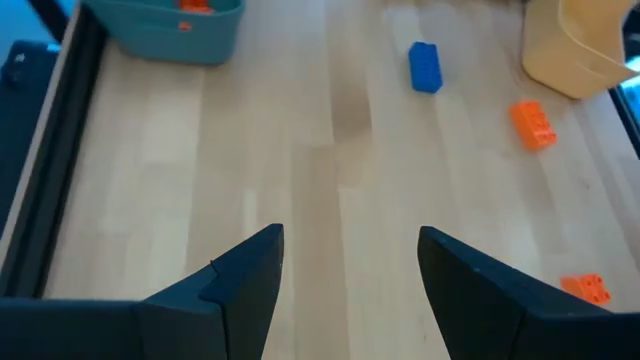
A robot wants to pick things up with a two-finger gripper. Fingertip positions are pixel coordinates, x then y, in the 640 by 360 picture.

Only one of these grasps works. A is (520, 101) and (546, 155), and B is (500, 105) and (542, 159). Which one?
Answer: A

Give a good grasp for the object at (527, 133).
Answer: [[507, 101], [551, 152]]

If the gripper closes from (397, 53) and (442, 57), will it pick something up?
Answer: Yes

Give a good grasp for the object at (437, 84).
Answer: [[399, 57], [445, 83]]

